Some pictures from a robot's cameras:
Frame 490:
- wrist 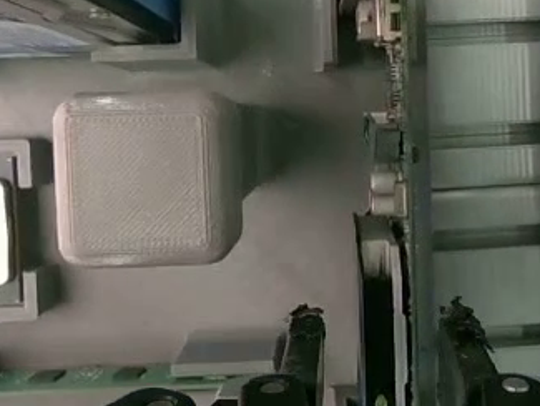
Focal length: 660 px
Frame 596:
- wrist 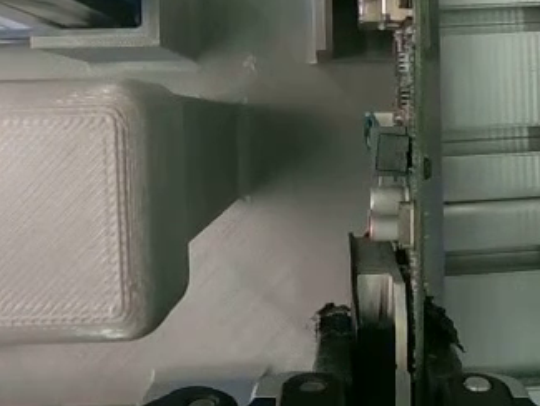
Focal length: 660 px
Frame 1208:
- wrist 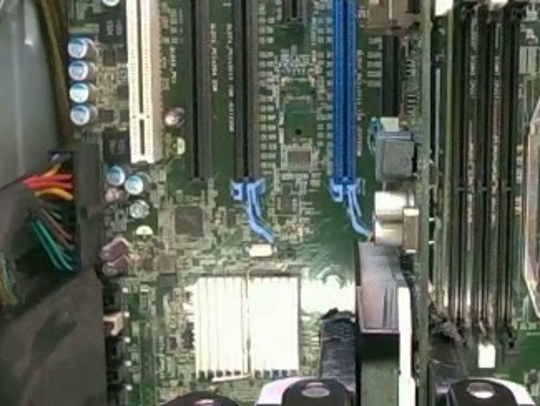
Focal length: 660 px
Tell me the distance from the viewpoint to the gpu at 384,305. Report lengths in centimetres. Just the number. 14.1
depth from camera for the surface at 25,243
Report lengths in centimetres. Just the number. 24.4
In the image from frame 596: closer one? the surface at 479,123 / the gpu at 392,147 gpu at 392,147
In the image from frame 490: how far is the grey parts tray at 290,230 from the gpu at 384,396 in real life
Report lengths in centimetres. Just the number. 8.8
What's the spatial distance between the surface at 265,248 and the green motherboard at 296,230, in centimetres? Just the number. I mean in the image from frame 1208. 1.5
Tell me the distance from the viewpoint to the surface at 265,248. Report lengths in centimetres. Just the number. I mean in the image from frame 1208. 28.5
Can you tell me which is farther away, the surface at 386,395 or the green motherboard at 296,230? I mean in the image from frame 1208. green motherboard at 296,230
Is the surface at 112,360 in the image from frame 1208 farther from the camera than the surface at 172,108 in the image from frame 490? Yes
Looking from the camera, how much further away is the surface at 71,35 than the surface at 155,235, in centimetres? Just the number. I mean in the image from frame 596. 9.8
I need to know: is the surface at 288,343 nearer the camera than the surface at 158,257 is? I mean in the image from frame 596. No
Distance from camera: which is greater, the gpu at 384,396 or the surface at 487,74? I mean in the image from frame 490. surface at 487,74
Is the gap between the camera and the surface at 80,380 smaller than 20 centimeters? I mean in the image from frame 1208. No
